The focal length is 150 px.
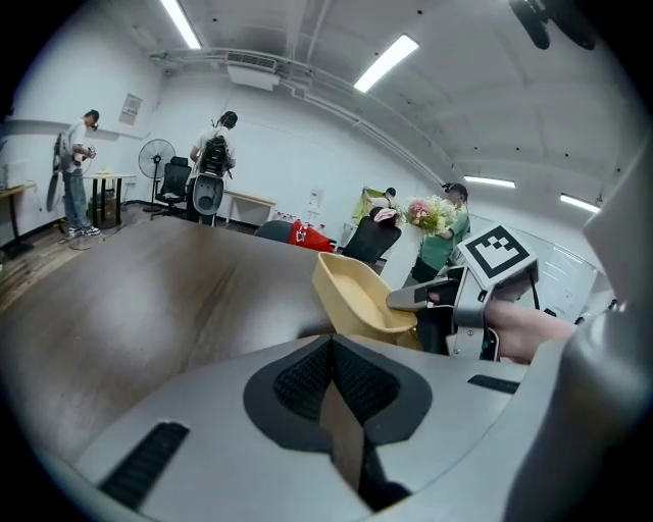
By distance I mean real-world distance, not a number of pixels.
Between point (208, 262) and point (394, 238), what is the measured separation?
137.7 cm

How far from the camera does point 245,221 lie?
286.5cm

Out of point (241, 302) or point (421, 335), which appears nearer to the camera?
point (421, 335)

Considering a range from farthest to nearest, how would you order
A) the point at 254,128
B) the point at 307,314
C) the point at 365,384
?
the point at 254,128 → the point at 307,314 → the point at 365,384

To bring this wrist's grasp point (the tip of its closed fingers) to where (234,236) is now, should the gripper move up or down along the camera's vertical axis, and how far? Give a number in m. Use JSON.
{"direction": "up", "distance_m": 0.135}

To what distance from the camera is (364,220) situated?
5.348ft

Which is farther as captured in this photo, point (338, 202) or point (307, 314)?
point (338, 202)

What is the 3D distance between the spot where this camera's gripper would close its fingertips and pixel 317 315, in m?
0.18

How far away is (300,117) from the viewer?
234.3 cm

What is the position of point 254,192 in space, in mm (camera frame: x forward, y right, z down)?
(2671, -1395, -1293)

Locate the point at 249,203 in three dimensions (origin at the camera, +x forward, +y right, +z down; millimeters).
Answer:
(2754, -1529, -1103)

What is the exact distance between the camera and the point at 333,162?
112.56 inches

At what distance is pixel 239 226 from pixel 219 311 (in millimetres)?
3100

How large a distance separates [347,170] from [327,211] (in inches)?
38.91

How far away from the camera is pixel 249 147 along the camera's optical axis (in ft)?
7.64

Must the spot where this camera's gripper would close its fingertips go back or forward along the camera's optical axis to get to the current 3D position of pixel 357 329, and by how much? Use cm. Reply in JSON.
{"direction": "forward", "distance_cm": 4.7}

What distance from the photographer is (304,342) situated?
95 mm

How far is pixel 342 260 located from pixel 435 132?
174.32 inches

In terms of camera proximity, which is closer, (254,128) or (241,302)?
(241,302)

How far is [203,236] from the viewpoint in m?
0.41

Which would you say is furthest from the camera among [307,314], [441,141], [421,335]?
[441,141]

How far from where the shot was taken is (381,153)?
3019 millimetres

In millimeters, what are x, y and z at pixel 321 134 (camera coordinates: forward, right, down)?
(2577, -103, -2504)

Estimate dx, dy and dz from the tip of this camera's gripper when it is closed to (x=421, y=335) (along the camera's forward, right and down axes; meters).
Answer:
(0.071, 0.123, 0.053)

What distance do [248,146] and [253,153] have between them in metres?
0.18

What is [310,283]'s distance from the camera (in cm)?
38.2

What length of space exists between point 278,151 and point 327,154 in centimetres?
96.7
